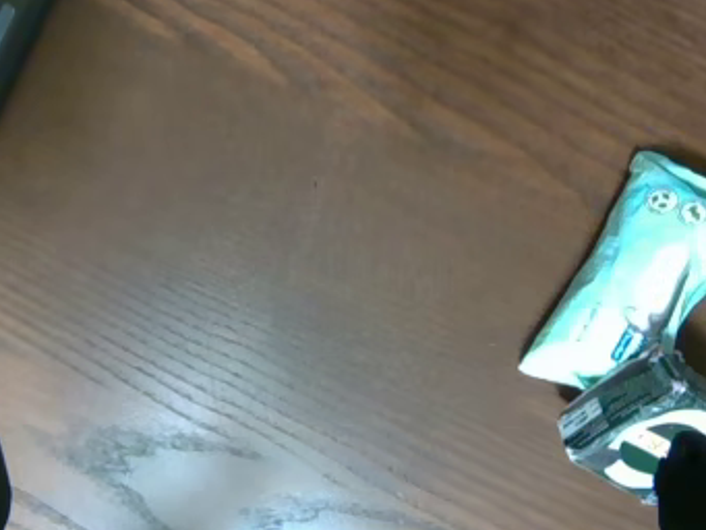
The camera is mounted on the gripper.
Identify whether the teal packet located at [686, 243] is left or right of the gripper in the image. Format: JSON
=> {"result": "right"}
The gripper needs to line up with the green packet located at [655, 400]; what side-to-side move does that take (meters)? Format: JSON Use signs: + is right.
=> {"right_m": 0.143}
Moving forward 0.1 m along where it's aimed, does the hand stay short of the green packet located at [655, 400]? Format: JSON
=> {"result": true}
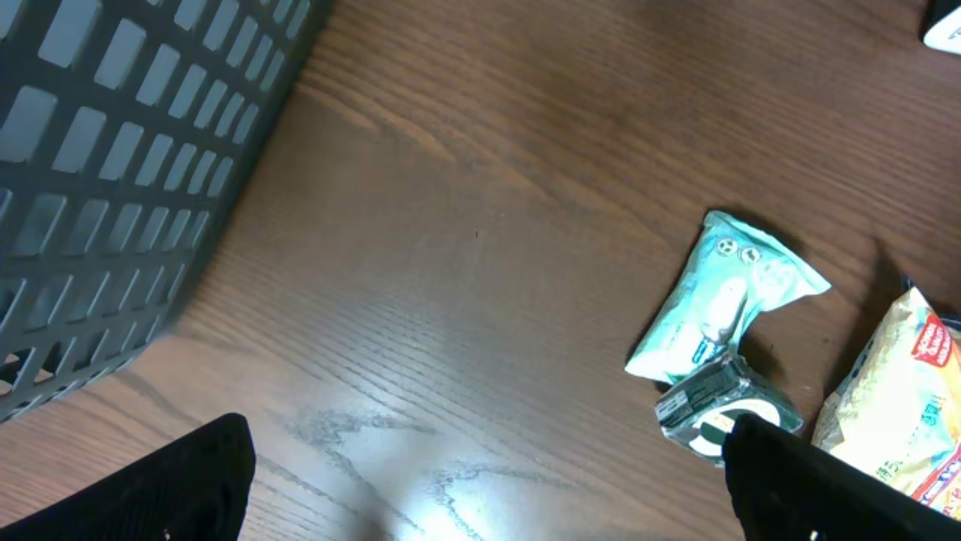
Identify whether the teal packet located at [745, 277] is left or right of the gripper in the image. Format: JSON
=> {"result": "right"}
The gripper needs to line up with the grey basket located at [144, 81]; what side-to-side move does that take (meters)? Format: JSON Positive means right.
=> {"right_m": -0.139}
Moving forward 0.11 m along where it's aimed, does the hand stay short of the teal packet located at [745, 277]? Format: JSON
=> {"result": true}
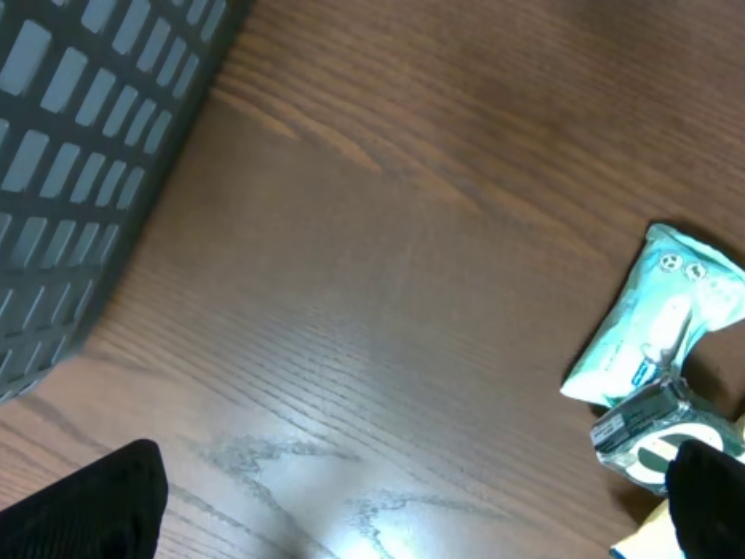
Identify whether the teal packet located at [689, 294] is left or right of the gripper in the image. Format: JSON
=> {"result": "right"}
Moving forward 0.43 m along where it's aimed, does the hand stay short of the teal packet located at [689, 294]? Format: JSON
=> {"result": false}
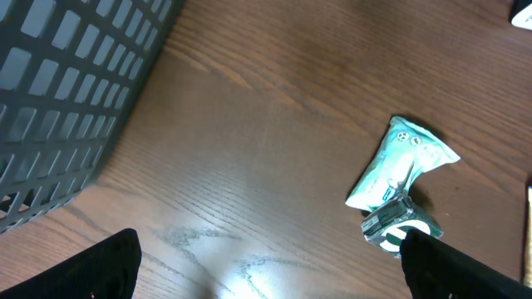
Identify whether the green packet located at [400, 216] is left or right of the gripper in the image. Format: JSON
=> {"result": "right"}
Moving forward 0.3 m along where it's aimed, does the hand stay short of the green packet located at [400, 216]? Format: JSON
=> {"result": false}
